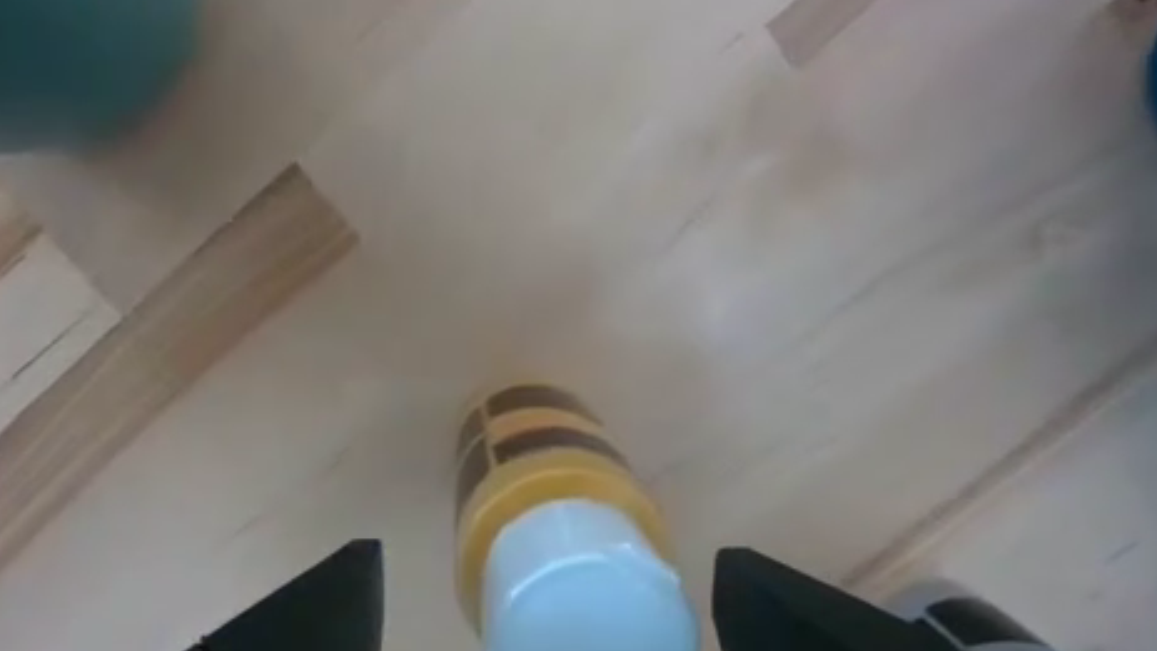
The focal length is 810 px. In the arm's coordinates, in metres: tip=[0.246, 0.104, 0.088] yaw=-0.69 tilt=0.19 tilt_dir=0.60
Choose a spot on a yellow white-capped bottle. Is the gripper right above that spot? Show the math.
Yellow white-capped bottle: pixel (564, 567)
Where the gripper would land: (552, 577)
Error right in the image ≈ -0.001 m
Error up in the image ≈ 0.006 m
Image right, in the arm's axes = (cos(yaw), sin(yaw)) = (cos(-0.69), sin(-0.69)) = (0.771, -0.637)
Image up, in the arm's axes = (-sin(yaw), cos(yaw)) = (0.637, 0.771)
Move = error right × image right + error up × image up = -0.001 × (0.771, -0.637) + 0.006 × (0.637, 0.771) = (0.003, 0.005) m
Goal = tip + move = (0.246, 0.104) + (0.003, 0.005) = (0.249, 0.109) m
Distance to move = √(0.003² + 0.005²) = 0.006 m
Lined up (within 0.02 m)? 0.006 < 0.02, so yes
